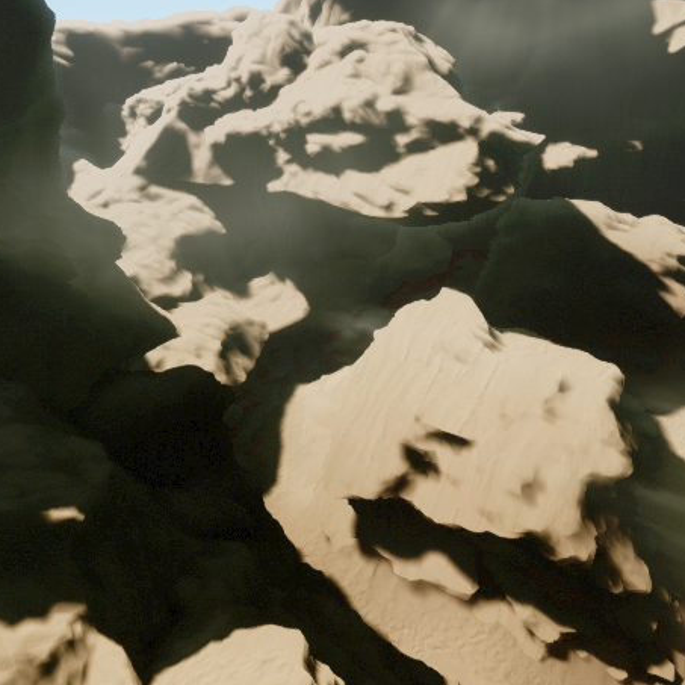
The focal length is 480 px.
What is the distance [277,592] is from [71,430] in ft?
34.2

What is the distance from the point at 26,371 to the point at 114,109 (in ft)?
173

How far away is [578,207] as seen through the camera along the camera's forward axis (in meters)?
44.7

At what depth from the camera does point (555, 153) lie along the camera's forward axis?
63.1 m

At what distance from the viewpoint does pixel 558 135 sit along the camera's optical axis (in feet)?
216

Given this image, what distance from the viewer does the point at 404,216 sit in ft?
124

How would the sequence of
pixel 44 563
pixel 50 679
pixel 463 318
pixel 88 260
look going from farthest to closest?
pixel 463 318, pixel 88 260, pixel 44 563, pixel 50 679

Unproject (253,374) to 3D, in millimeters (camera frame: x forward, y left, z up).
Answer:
(37724, 7158, -2460)

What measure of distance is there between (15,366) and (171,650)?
13.5 m

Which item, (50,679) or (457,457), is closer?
(50,679)

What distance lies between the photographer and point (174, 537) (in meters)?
16.6

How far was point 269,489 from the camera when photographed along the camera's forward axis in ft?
99.9

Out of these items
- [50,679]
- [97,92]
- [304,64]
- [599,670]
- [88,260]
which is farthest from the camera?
[97,92]

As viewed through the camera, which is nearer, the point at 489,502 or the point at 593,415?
the point at 489,502

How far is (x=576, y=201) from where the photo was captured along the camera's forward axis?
45.8 metres

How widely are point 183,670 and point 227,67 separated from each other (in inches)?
2140

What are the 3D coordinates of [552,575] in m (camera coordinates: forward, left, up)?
(23.40, -9.59, -10.72)

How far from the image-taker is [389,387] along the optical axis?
1126 inches

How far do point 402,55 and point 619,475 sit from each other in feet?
122

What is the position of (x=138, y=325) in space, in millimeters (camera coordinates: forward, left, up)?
(24835, 10882, 904)

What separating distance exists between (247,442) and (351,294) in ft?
62.9

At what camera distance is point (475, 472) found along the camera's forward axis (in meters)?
24.2

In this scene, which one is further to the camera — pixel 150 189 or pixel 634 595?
pixel 150 189
